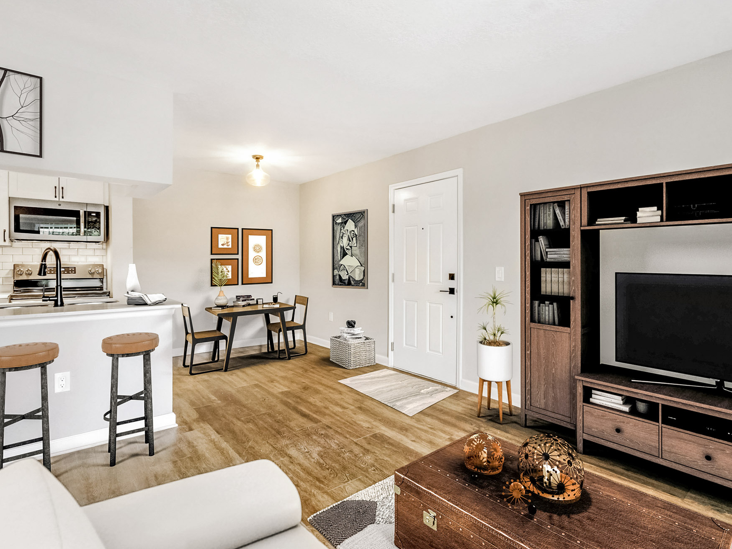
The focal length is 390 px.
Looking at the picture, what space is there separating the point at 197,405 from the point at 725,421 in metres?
3.87

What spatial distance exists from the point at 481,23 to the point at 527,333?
2.18 metres

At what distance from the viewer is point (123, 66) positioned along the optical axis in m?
2.77

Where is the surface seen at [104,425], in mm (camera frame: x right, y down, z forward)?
(-1940, 1122, 2955)

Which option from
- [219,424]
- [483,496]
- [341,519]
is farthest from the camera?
[219,424]

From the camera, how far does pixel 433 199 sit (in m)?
4.37

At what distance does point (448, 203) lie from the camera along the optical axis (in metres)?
4.20

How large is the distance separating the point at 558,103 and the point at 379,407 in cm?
303

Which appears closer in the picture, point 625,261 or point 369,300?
point 625,261

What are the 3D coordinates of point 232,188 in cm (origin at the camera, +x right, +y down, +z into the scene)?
(-201, -130, 597)

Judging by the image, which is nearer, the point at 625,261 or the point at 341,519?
the point at 341,519

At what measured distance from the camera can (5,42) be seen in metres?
2.50

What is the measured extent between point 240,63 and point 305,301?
3616mm

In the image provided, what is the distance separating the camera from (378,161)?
5088mm

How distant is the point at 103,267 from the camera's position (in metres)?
5.04

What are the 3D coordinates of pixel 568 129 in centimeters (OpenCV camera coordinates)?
(166, -119, 322)

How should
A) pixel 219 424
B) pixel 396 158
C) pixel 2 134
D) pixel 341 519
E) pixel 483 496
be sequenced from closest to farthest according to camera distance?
pixel 483 496
pixel 341 519
pixel 2 134
pixel 219 424
pixel 396 158

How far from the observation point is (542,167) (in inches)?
133

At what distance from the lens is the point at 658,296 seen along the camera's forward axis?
2.52 m

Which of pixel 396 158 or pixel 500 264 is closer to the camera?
pixel 500 264

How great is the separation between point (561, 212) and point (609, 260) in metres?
0.50

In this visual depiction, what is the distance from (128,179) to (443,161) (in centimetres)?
295

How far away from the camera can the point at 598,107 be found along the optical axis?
9.95ft
